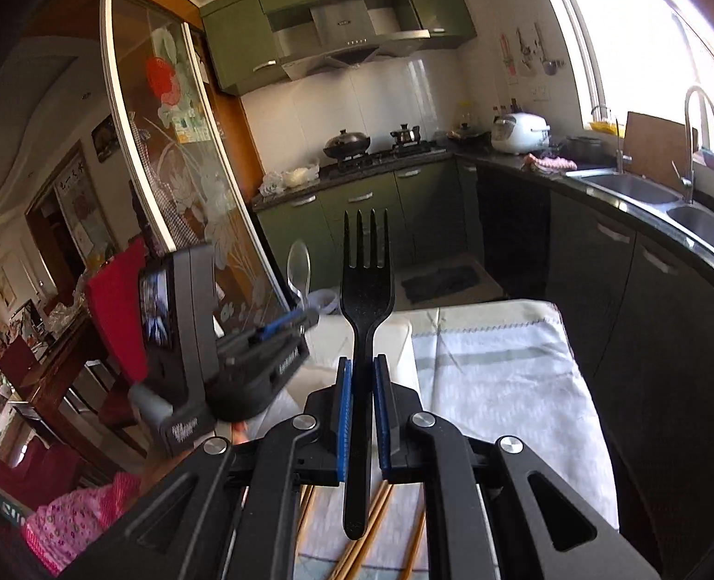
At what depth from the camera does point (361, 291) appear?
13.4 cm

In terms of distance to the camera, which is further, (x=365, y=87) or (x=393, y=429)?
(x=365, y=87)

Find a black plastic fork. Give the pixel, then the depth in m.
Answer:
(366, 289), 0.134 m

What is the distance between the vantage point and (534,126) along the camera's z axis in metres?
1.05

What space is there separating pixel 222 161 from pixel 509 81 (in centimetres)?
185.1

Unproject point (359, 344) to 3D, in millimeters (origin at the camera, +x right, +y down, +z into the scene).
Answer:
(1, 24, 123)

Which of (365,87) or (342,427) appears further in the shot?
(365,87)

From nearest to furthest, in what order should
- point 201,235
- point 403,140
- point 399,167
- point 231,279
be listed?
point 201,235
point 231,279
point 399,167
point 403,140

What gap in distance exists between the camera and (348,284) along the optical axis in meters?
0.14

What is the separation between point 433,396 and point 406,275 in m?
1.65

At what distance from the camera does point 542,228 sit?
2.987 feet

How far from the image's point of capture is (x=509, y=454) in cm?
6.0

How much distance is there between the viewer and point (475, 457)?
67 mm

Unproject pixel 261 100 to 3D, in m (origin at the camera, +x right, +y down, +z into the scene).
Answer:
(-0.722, -1.438, 1.722)

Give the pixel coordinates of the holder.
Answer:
(330, 344)

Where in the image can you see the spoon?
[298, 266]

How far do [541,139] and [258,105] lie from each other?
1910 millimetres

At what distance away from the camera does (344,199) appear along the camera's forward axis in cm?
165.1

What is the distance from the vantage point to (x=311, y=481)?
0.216 ft

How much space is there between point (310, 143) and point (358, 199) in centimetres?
72.7
